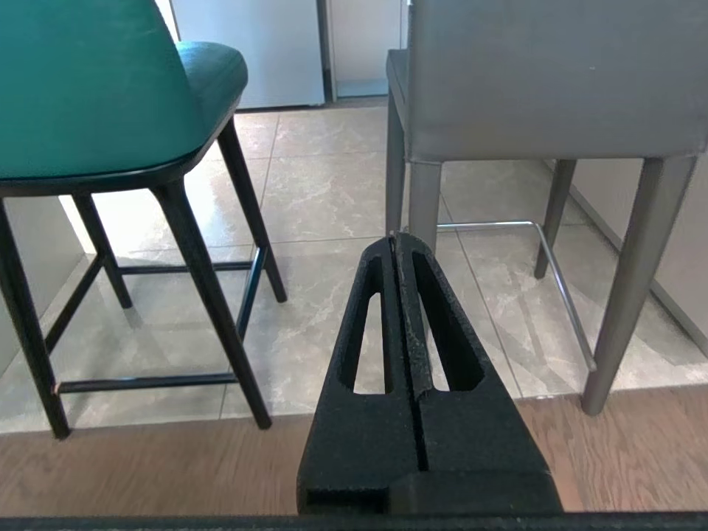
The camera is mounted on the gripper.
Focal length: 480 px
The point at (219, 68) sits 760 mm from the camera.
Going straight from the point at (652, 158) to the point at (342, 200) covers 1135 mm.
When the point at (652, 158) and the point at (575, 223) are compared by distance to the camera, the closer is the point at (652, 158).
Relative to the camera, the point at (647, 392) sits at a depth of 990 mm.
From the lens, the point at (684, 254) is about 1014 mm away.
